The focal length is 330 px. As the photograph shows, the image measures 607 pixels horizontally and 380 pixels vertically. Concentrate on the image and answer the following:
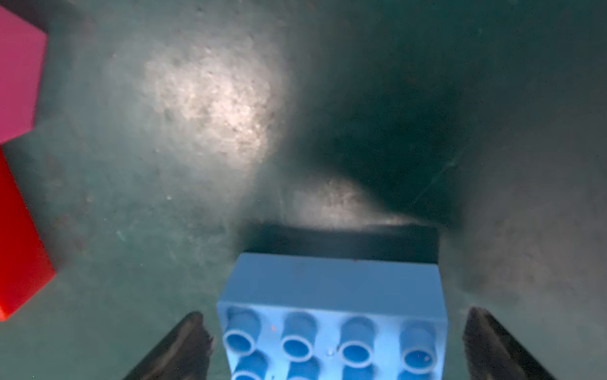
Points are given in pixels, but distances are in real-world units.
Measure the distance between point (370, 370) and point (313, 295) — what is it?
2.5 centimetres

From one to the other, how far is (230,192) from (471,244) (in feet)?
0.250

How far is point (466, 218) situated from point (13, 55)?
0.129 meters

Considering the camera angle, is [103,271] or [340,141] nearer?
[340,141]

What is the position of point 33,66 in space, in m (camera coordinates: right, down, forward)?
(-0.075, -0.033, 0.095)

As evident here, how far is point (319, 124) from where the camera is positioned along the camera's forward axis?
0.091 meters

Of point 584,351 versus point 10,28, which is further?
point 584,351

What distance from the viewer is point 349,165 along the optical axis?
0.095m

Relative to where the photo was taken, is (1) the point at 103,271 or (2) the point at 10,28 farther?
(1) the point at 103,271

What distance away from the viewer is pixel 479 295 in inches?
4.27

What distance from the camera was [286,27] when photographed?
0.081 metres

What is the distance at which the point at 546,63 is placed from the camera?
0.072 meters

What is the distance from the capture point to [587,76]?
0.234 feet

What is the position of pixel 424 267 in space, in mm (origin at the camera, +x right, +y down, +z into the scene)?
(36, 20, 97)

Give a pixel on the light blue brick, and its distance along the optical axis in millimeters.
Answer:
(335, 329), 92 millimeters

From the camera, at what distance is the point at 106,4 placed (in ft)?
0.285

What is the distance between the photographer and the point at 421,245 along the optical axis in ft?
0.339

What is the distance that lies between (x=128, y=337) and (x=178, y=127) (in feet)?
0.324
